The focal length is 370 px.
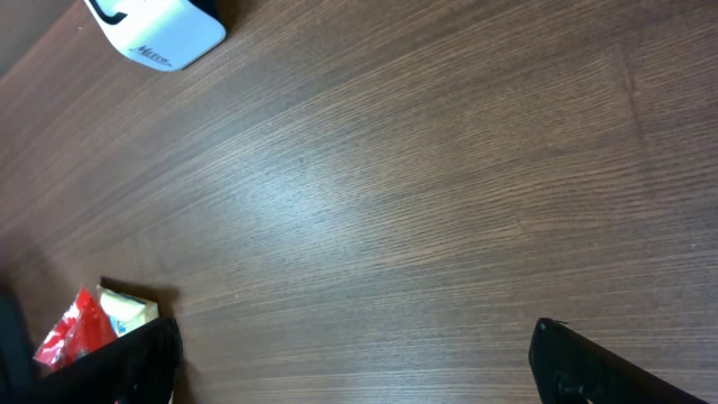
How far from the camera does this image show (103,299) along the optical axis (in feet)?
1.367

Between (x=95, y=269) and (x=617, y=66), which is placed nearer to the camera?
(x=617, y=66)

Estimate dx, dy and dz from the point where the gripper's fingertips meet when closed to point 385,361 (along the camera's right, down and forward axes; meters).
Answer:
(0.025, 0.098, 0.204)

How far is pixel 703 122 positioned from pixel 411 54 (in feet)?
0.577

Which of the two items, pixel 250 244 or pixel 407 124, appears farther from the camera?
pixel 250 244

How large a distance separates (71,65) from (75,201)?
6.55 inches

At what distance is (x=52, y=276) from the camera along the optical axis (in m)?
0.506

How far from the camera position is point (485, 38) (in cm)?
24.0

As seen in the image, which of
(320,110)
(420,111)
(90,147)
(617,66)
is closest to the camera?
(617,66)

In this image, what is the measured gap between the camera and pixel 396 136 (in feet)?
0.896

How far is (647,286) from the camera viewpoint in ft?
0.715

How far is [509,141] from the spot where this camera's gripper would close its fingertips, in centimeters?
19.4

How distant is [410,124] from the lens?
26.8 cm

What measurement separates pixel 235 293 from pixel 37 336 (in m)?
0.418

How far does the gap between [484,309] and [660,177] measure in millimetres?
135

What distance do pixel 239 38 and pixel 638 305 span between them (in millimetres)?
362

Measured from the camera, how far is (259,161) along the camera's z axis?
0.329 metres

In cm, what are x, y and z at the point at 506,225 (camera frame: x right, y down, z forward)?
(10.3, 1.6, 24.8)

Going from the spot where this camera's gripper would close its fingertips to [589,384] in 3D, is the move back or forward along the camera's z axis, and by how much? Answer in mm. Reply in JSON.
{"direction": "back", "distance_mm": 23}

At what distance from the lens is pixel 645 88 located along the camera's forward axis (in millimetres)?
207

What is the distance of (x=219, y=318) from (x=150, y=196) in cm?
15.3

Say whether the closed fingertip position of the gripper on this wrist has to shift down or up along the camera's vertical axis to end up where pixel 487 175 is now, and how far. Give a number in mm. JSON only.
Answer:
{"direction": "up", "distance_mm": 52}

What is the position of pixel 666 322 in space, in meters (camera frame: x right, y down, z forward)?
(0.186, 0.073, 0.216)

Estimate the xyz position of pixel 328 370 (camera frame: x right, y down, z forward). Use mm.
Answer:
(-25, 152, 325)

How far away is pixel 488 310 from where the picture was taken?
25.9 centimetres

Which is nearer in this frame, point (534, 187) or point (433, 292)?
point (534, 187)

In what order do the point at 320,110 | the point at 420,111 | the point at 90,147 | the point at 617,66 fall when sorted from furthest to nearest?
the point at 90,147
the point at 320,110
the point at 420,111
the point at 617,66
